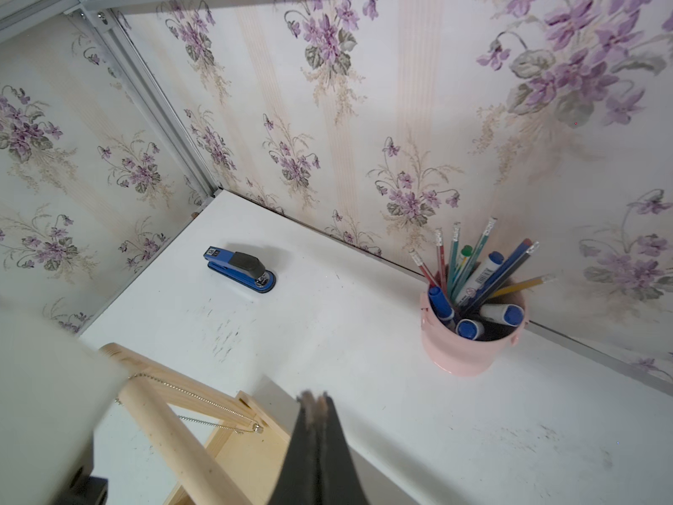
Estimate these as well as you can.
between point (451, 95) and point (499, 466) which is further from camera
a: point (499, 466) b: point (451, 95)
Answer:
a
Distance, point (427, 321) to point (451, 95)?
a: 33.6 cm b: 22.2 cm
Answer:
b
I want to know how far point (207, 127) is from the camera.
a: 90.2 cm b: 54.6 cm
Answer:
b
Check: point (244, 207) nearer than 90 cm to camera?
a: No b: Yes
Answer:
b
